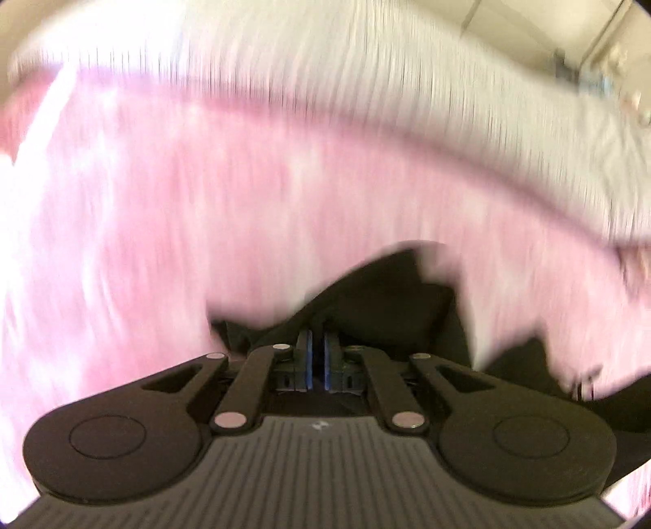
Relative to the camera, point (143, 334) sits at a depth of 24.1cm.
In this photo, of point (149, 287) and point (313, 310), the one closer to the camera is point (313, 310).
The range from the camera to point (100, 204) is 28.2cm.
